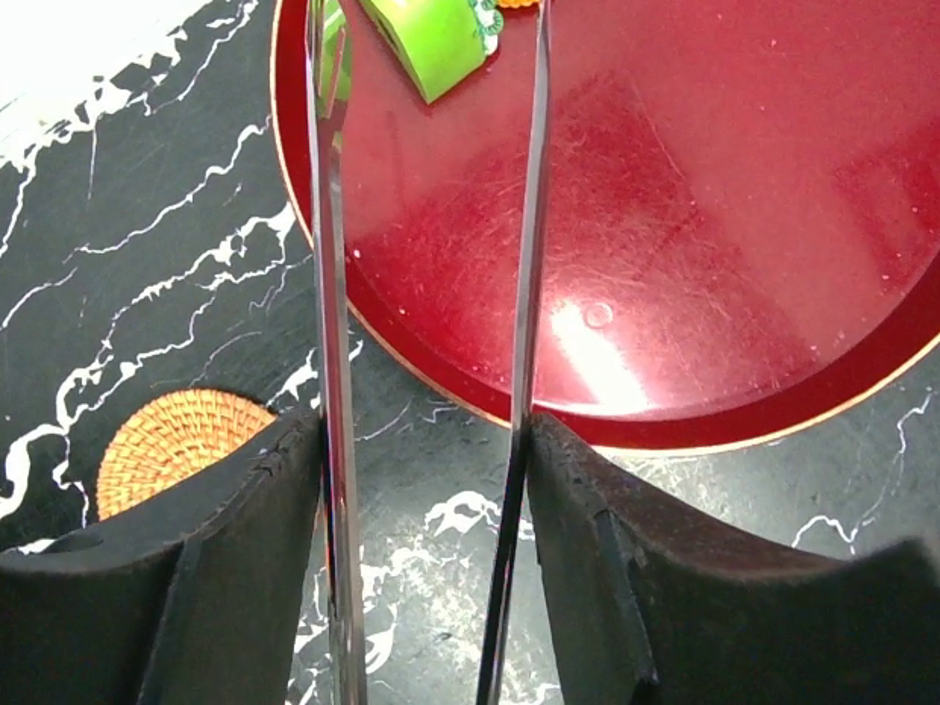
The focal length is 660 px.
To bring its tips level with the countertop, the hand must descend 5.4 in.
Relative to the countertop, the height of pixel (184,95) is 0.0 in.
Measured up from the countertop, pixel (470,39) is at 1.0 in.
